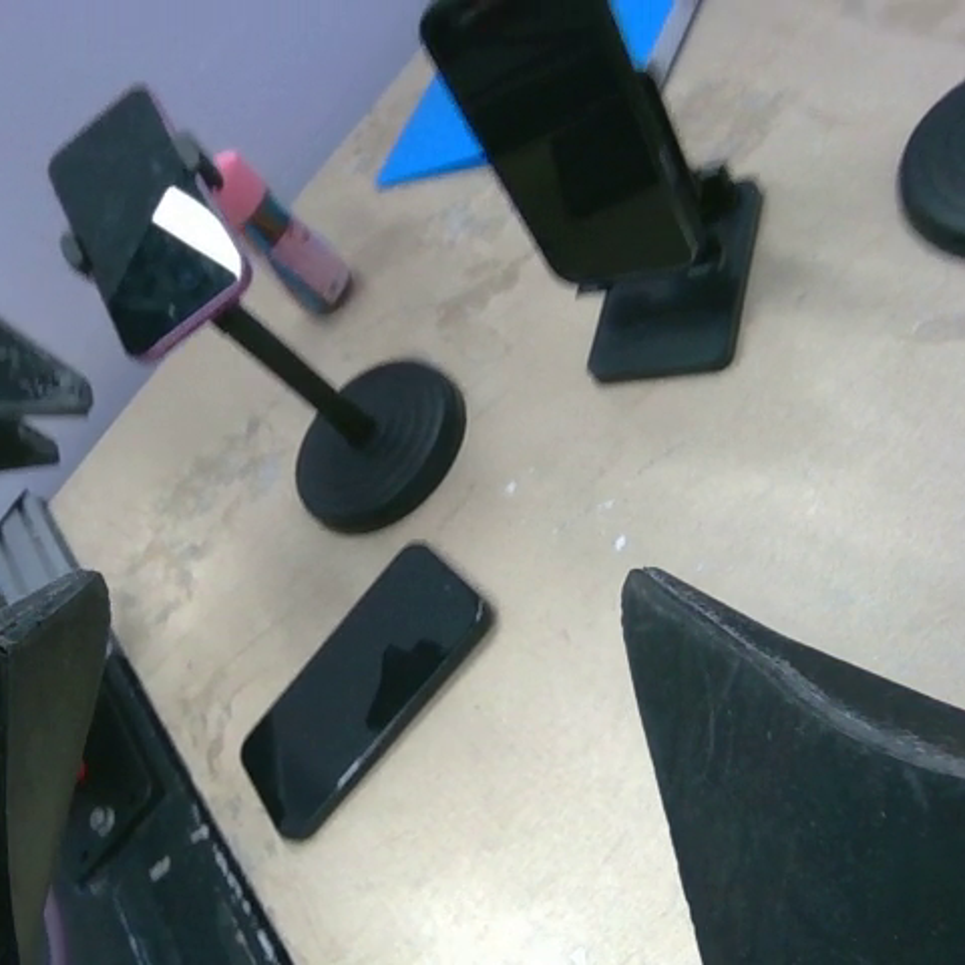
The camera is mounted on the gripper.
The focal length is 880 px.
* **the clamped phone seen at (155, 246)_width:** 2.9 in
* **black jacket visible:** no
